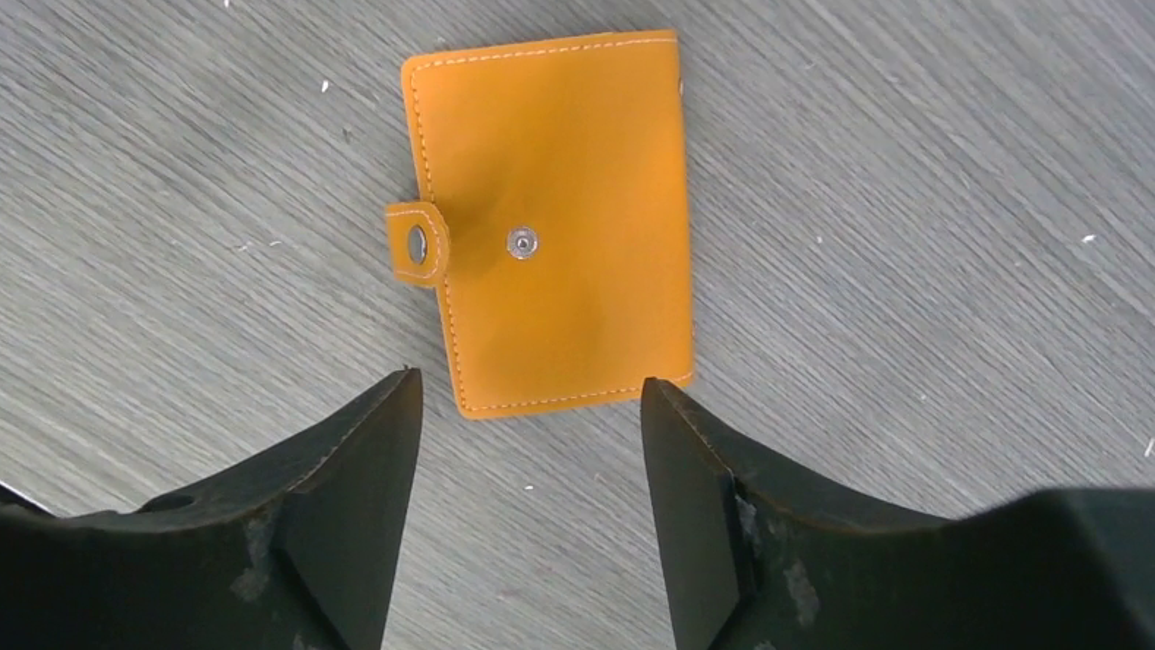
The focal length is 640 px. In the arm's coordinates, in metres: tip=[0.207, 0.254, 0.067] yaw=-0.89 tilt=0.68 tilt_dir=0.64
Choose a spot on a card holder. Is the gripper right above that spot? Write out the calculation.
Card holder: pixel (551, 221)
Spot straight below the gripper: (523, 349)
Gap right in the picture ~ 0.008 m
Gap up in the picture ~ 0.036 m
Picture right, in the arm's axes = (cos(yaw), sin(yaw)) = (cos(-0.89), sin(-0.89)) = (0.629, -0.777)
Picture up, in the arm's axes = (-sin(yaw), cos(yaw)) = (0.777, 0.629)
Move = gap right * picture right + gap up * picture up = 0.008 * (0.629, -0.777) + 0.036 * (0.777, 0.629) = (0.033, 0.016) m
New position = tip + move = (0.207, 0.254) + (0.033, 0.016) = (0.240, 0.270) m
Distance to move = sqrt(0.033**2 + 0.016**2) = 0.037 m
Lined up (within 0.02 m)? 0.037 >= 0.02, so no
